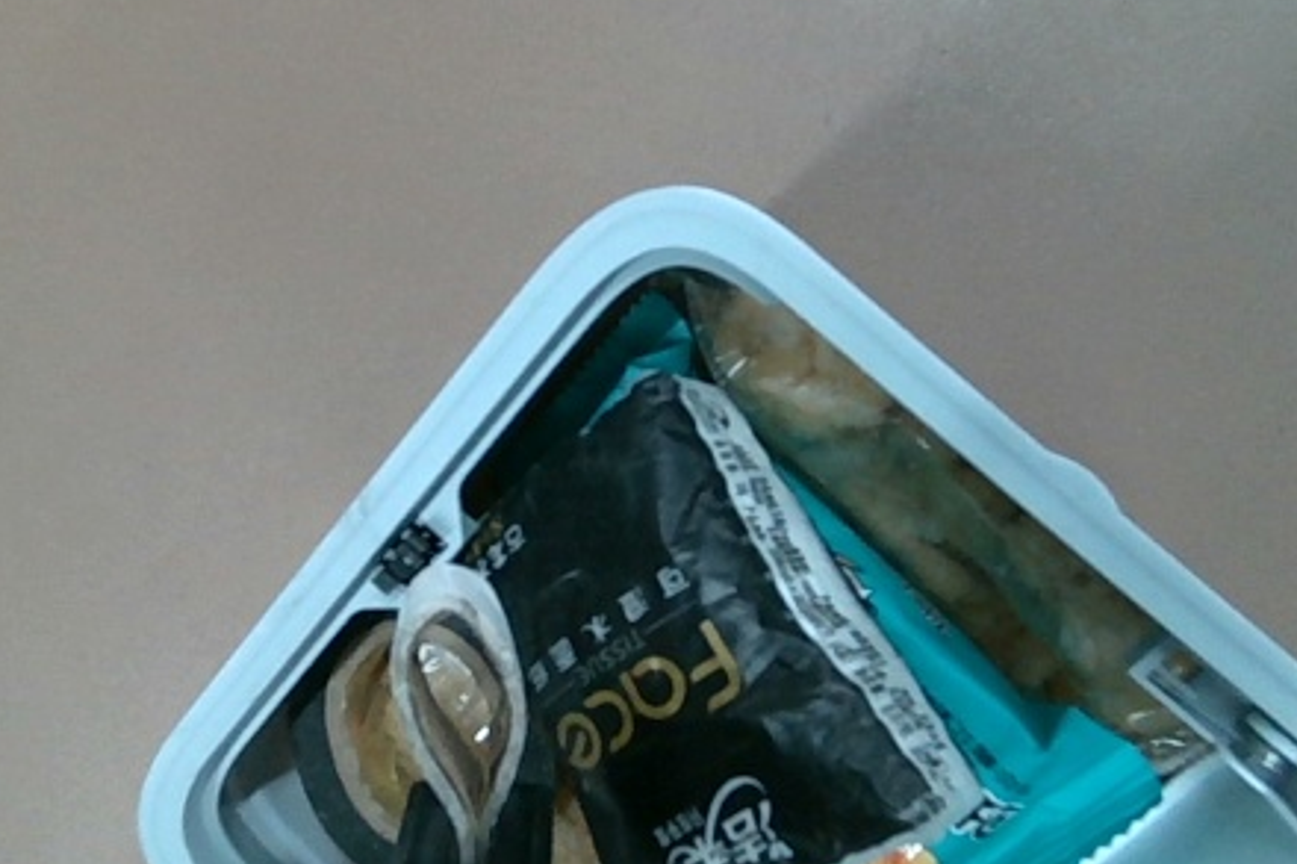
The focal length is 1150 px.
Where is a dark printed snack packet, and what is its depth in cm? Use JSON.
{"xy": [735, 718], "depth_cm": 16.1}
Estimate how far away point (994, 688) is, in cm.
17.9
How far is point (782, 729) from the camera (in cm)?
15.9
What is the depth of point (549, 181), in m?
0.278
